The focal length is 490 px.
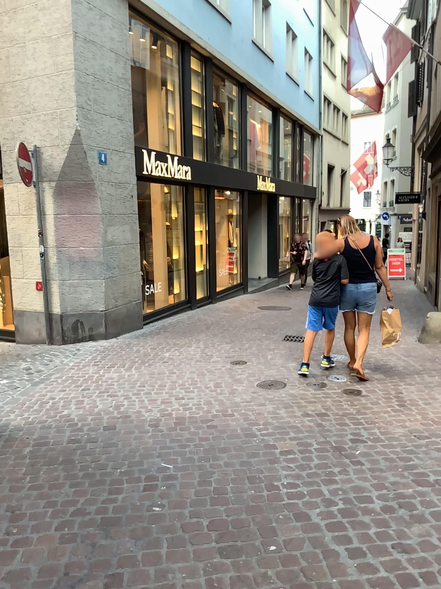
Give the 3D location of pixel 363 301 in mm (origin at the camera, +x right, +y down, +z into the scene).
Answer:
(1422, 133, 4855)

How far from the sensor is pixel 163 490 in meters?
2.67

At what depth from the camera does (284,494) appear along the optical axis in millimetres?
2611

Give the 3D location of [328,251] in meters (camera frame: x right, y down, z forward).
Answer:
(1.08, -0.37, 4.85)

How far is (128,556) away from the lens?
2.11 meters

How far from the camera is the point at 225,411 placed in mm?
3947

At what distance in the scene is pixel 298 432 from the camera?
11.4 ft

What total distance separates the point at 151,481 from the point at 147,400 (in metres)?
1.48

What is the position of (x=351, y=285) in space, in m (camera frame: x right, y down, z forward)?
(1.31, -0.03, 4.85)

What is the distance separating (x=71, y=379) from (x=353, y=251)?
308 centimetres

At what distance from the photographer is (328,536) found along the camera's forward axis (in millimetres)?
2238

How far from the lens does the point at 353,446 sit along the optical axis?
10.6 ft

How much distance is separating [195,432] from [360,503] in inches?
53.0

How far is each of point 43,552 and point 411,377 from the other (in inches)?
148

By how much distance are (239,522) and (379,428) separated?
1.60m

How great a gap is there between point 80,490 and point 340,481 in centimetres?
144

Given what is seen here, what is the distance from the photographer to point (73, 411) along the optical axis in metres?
3.96

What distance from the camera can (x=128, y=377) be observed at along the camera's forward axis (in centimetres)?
496
